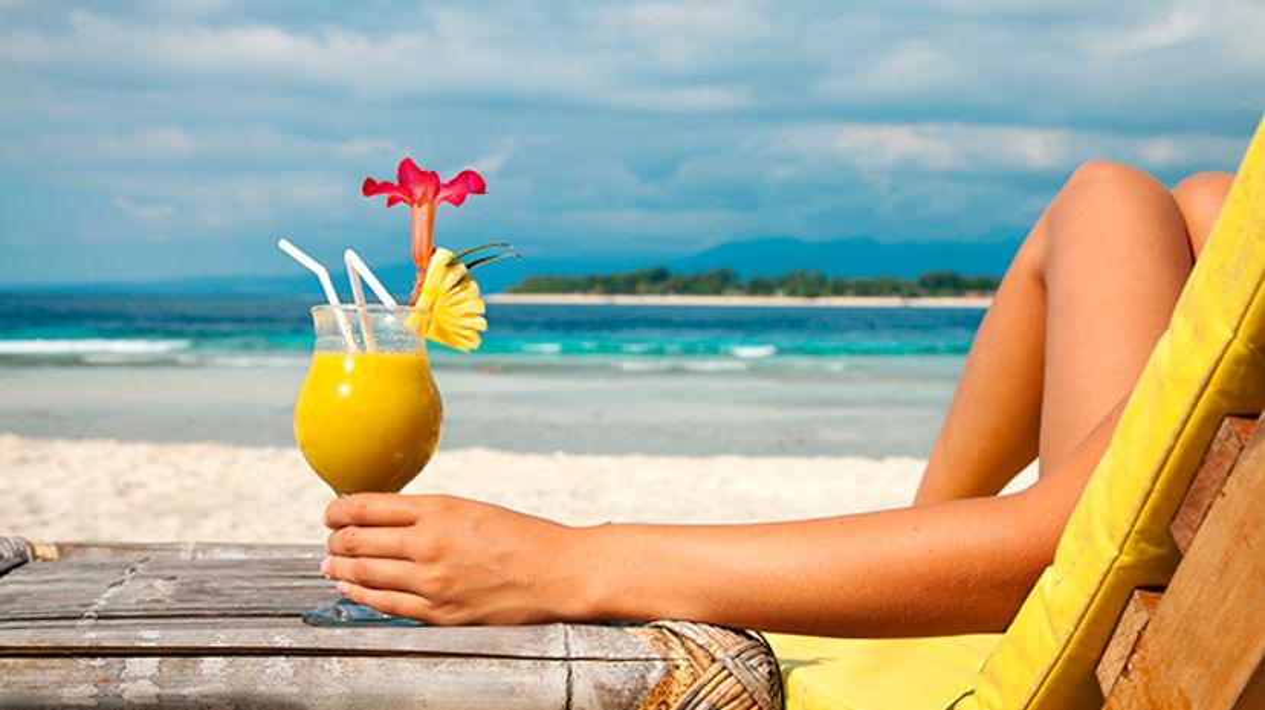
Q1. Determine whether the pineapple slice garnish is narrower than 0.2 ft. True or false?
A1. true

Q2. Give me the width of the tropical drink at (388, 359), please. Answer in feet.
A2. 0.3 ft

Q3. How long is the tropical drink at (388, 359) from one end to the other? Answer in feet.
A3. 1.0 ft

